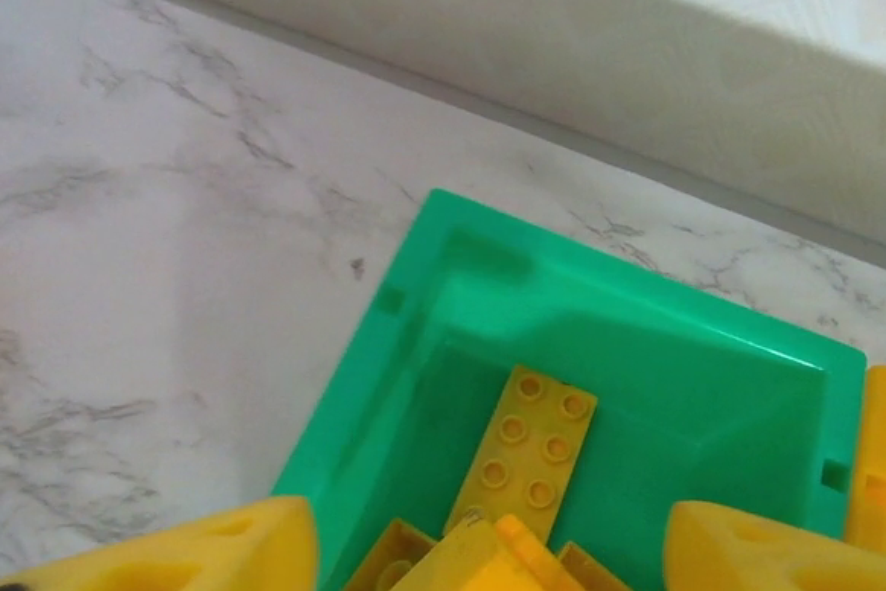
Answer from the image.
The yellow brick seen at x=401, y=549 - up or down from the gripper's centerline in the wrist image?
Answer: down
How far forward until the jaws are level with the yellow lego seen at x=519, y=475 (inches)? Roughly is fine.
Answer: 3 inches
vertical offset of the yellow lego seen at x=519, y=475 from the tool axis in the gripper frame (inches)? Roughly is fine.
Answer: down by 2 inches
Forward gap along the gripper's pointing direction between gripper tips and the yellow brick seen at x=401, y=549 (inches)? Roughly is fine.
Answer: 2 inches
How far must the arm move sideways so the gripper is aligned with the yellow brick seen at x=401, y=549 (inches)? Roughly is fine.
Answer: left by 1 inch
